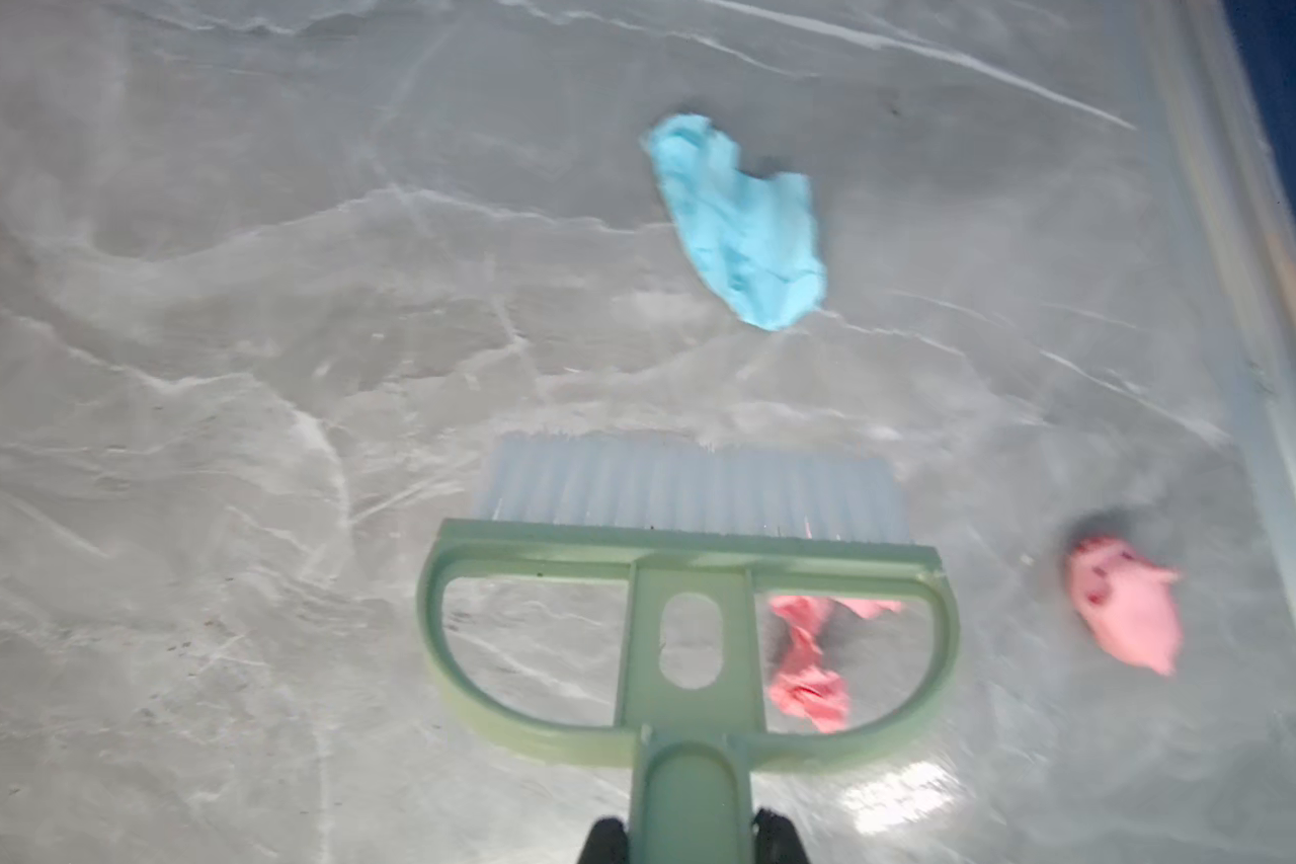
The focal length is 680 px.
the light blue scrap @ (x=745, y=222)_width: 5 cm.
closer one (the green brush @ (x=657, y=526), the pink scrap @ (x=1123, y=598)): The green brush.
